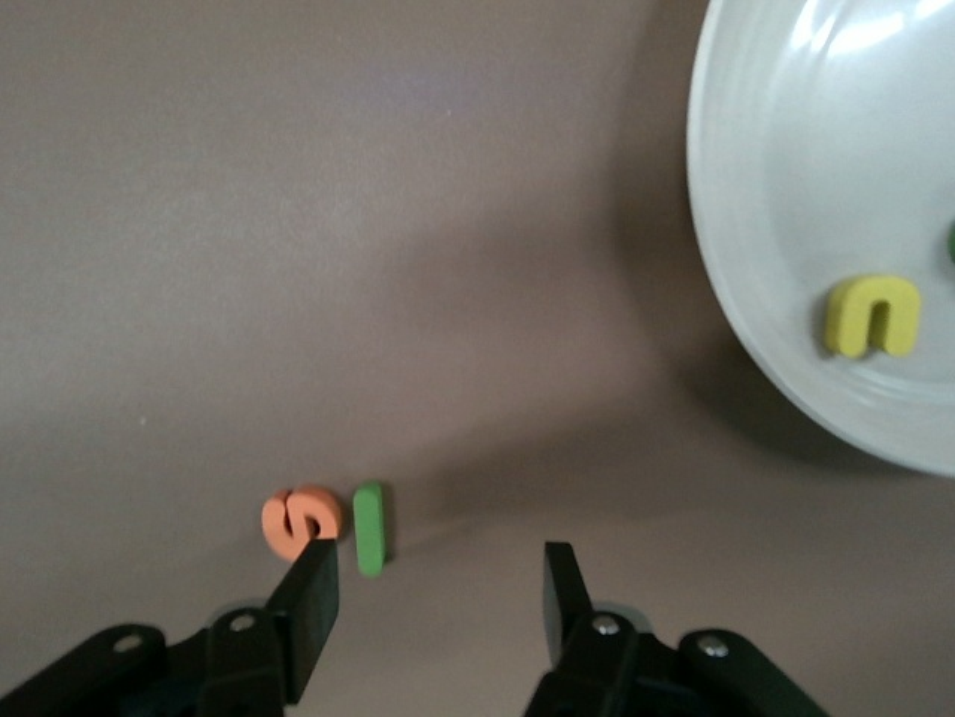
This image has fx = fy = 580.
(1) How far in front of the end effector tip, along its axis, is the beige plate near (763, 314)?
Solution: 0.9 centimetres
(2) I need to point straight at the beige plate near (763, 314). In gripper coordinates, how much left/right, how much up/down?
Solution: right 9.2 centimetres; up 7.2 centimetres
